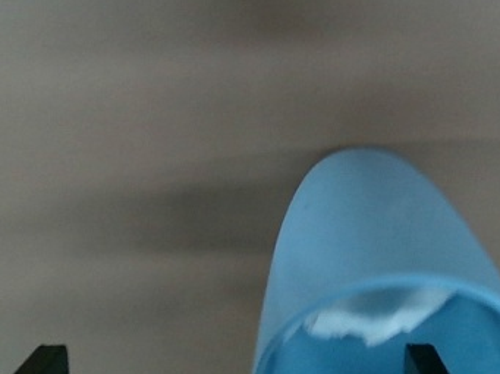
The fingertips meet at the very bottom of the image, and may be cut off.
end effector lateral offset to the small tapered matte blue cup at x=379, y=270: right by 3.8 cm
